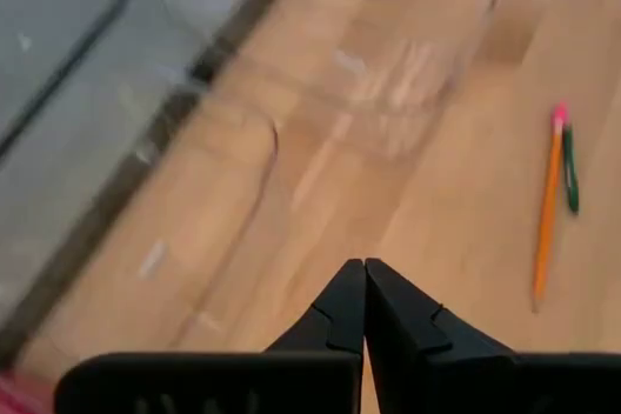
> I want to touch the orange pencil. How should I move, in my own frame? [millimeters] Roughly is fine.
216 mm to the right / 24 mm up / 283 mm forward
